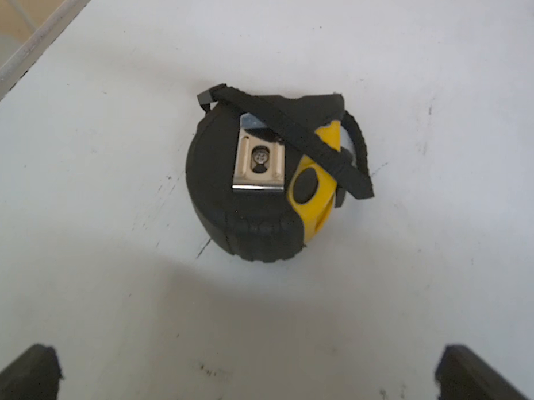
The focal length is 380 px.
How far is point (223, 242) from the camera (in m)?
0.15
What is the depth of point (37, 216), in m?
0.18
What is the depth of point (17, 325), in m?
0.15
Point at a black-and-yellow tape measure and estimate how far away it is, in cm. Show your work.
Pixel: (271, 170)
Opposite edges: (273, 260), (286, 97)
Size in pixels = sqrt((286 - 273)^2 + (260 - 97)^2) = 164 px
Actual size: about 6.3 cm
Depth = focal length * actual size / size in pixels = 380 * 6.3 / 164 = 14.6 cm
